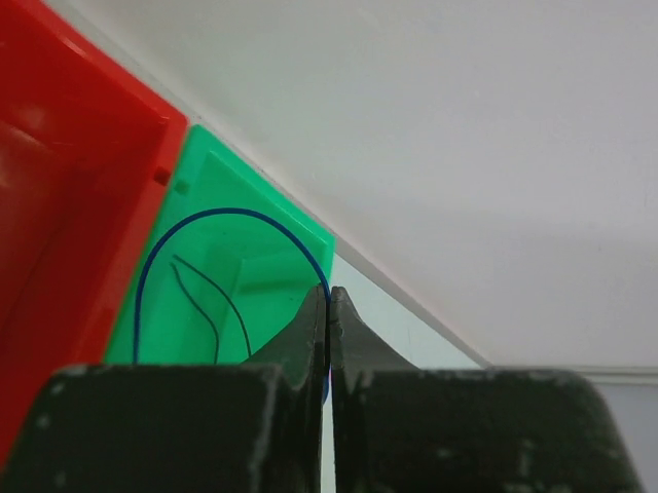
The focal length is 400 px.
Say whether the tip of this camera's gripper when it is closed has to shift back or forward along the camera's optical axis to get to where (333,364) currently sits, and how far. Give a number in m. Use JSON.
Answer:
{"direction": "back", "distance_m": 0.068}

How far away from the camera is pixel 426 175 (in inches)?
12.94

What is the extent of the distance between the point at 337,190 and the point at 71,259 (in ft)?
0.762

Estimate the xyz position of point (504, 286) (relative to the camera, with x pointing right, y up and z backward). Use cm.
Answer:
(21.5, -4.6, -50.2)

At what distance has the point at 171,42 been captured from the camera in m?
0.248

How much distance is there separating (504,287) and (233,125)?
380 mm

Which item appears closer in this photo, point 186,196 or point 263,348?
point 263,348

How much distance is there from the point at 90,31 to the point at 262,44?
10.2cm

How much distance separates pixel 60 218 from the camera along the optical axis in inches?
7.80

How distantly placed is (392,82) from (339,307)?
7.24 inches

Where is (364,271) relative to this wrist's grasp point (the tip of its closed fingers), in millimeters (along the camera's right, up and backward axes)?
(39, -8, -317)

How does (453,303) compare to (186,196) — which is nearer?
(186,196)

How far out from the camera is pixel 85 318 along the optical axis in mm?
146

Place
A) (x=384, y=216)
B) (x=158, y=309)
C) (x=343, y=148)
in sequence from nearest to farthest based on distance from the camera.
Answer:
(x=158, y=309) < (x=343, y=148) < (x=384, y=216)

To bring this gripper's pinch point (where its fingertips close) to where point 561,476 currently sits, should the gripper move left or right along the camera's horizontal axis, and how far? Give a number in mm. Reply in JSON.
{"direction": "right", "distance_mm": 19}

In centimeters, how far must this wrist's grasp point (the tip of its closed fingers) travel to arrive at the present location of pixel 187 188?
8.9

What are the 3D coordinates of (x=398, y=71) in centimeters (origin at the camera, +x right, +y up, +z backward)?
(4.0, 10.9, -24.5)

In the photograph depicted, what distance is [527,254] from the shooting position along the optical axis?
0.421 meters

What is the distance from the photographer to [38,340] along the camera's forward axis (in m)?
0.159

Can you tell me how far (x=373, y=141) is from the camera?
302 millimetres

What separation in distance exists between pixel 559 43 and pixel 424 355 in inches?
16.83

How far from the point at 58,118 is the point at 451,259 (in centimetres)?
38.7

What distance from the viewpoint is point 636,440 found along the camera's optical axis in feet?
2.429

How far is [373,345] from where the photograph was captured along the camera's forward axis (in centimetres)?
9.1

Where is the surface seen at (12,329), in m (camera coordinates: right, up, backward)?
(-0.141, -0.035, -0.175)

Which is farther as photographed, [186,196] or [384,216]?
[384,216]

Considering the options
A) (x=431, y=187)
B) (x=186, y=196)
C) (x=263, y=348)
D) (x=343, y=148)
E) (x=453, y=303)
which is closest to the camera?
(x=263, y=348)
